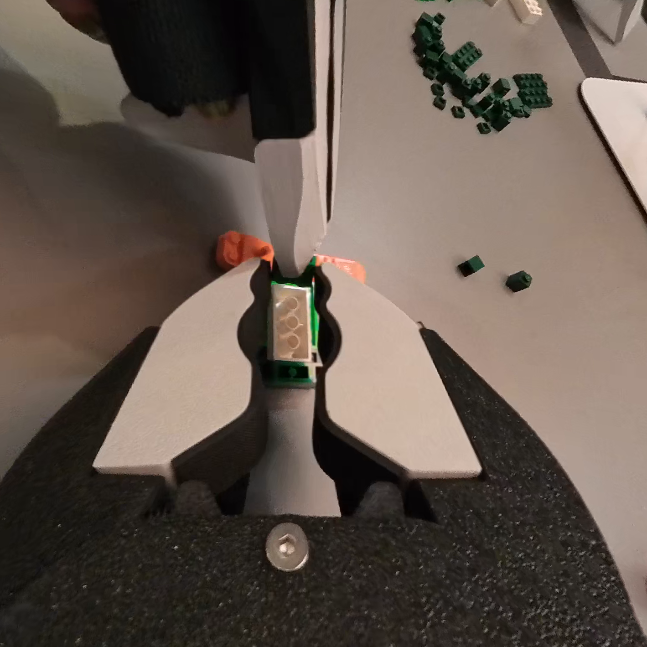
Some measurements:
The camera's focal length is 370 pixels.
Operator: How far from the camera would you say the spot at column 426, row 252 is?
Robot: roughly 21.2 centimeters
Operator: Camera distance of the spot at column 41, row 211?
Robot: roughly 13.3 centimeters
Operator: Please give distance of the spot at column 7, row 285 from the spot at column 416, row 196.
Robot: roughly 20.6 centimeters
Operator: does the spot at column 7, row 285 sit further than 26 centimeters away from the lens
Robot: no
Operator: Tell me the distance from the camera to the spot at column 416, row 196.
Robot: roughly 22.0 centimeters
